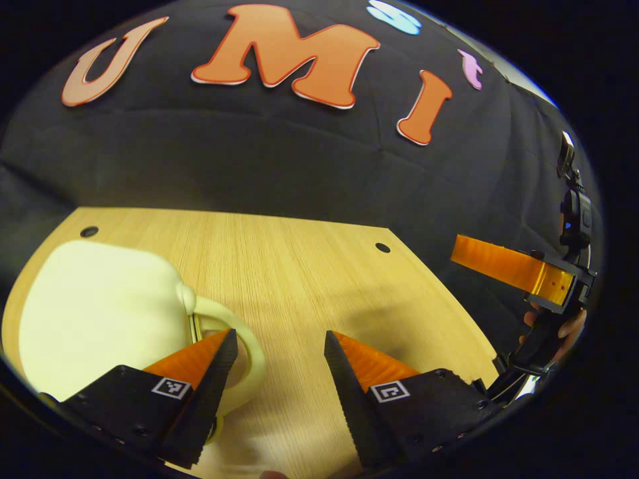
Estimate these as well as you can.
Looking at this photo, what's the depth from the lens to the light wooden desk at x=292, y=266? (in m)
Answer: 0.526
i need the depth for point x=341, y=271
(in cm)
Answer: 56.8
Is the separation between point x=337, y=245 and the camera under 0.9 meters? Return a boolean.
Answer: true
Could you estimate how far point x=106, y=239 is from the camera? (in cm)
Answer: 35.5
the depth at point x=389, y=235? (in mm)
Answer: 826
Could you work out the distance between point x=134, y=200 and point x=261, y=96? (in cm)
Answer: 44.5
